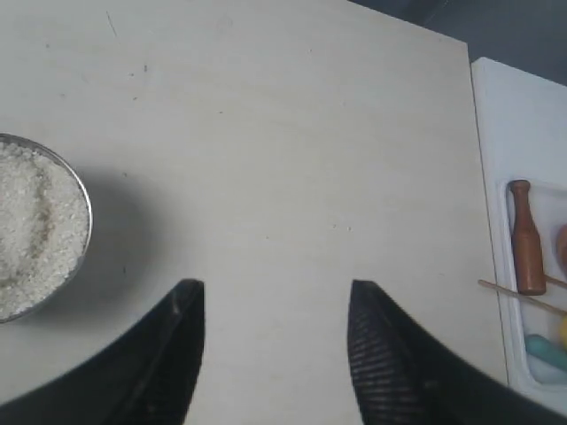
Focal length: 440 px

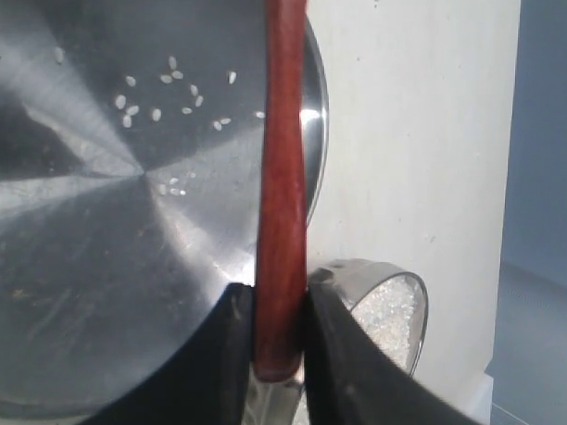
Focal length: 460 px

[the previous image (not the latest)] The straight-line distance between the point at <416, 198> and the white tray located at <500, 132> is 18.3 cm.
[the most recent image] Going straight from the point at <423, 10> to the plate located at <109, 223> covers 25.2 cm.
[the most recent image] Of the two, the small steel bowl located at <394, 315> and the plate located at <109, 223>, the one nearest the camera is the plate.
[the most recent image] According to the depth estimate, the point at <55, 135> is 16.2 cm from the camera.
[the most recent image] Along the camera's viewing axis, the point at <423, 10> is 31.1 cm out.
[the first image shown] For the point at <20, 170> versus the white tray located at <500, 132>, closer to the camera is the point at <20, 170>.
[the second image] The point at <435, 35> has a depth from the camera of 33.3 cm.
